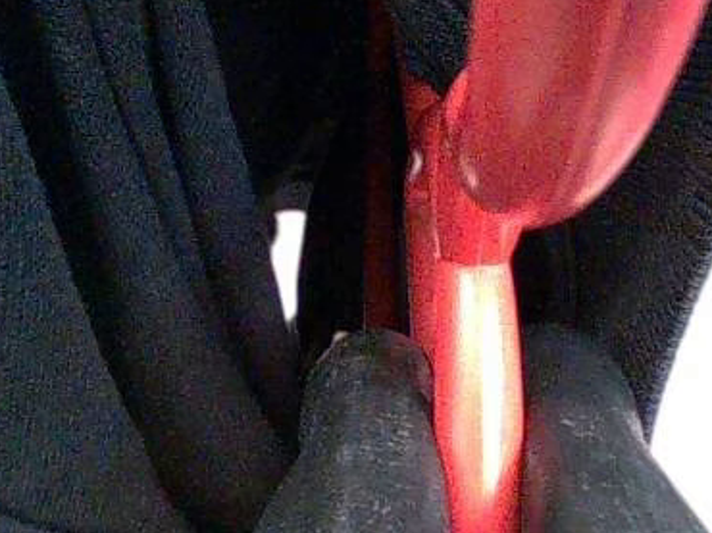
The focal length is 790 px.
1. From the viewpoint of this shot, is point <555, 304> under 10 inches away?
yes
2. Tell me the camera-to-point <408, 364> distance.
3.2 inches
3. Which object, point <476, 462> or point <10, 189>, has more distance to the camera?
point <10, 189>
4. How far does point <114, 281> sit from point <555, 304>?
2.3 inches
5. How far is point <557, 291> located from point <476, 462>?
1.6 inches
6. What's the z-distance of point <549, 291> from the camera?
4.1 inches
